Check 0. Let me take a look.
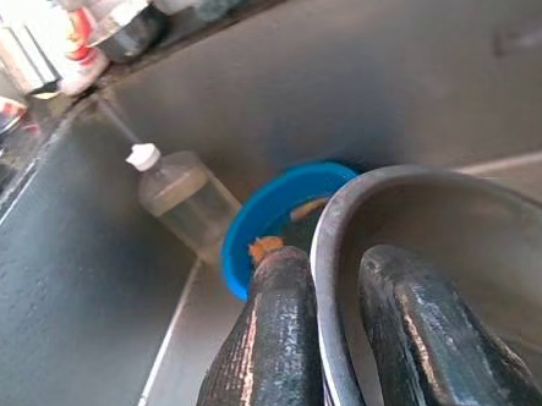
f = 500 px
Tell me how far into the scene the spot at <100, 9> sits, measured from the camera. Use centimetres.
50.2 centimeters
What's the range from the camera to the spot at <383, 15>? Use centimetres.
37.4 centimeters
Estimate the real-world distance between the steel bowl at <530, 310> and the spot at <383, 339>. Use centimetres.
13.2 centimeters
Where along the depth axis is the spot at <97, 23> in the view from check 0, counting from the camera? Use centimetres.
51.1 centimeters
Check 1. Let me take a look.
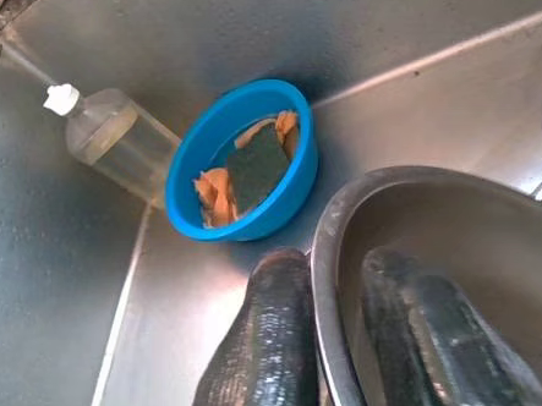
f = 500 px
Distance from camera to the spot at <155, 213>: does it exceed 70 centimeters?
No
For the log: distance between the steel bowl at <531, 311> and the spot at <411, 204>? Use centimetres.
6.9 centimeters
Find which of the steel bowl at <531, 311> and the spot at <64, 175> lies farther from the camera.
The spot at <64, 175>
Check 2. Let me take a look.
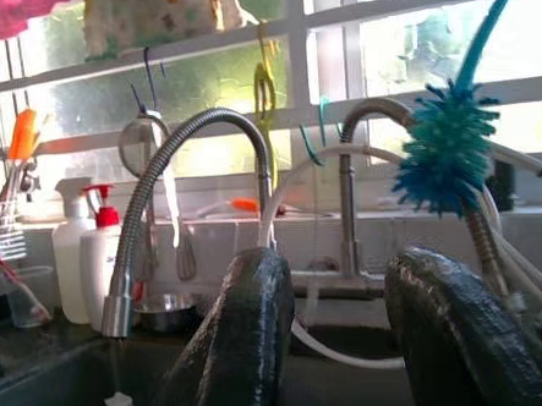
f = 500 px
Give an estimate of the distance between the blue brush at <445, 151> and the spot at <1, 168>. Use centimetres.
65.3 centimeters
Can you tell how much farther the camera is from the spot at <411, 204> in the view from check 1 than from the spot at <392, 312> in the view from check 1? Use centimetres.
8.1 centimeters
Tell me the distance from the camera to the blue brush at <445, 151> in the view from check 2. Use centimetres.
31.7 centimeters
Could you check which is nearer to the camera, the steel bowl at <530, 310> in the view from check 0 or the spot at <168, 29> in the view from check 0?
The steel bowl at <530, 310> in the view from check 0
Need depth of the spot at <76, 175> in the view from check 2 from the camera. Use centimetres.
72.9 centimeters
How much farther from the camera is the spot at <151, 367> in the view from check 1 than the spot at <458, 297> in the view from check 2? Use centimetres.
38.9 centimeters
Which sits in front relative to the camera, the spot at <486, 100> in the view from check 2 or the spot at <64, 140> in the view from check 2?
The spot at <486, 100> in the view from check 2
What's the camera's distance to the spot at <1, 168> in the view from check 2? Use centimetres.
72.8 centimeters
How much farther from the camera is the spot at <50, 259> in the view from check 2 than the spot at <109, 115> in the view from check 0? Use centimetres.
20.0 centimeters
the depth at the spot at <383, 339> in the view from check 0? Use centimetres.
7.8 centimeters
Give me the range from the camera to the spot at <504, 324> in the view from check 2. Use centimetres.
6.5 centimeters
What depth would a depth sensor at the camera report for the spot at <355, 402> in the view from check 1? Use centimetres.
7.2 centimeters
